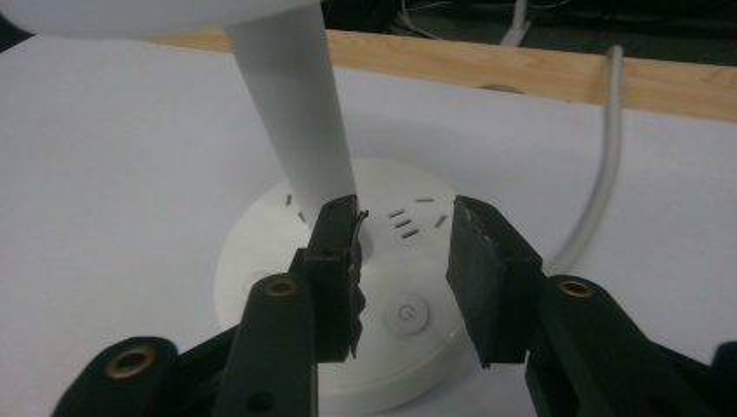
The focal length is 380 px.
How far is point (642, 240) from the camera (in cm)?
17.9
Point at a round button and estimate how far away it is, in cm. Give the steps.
Location: (405, 310)
Opposite edges: (385, 315), (428, 315)
Size in the image = 428 − 385 = 43 px
Actual size ≈ 1.6 cm
Distance = focal length × actual size ÷ size in the image = 380 × 1.6 ÷ 43 = 14.1 cm
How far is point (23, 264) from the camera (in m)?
0.221
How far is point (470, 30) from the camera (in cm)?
157.3
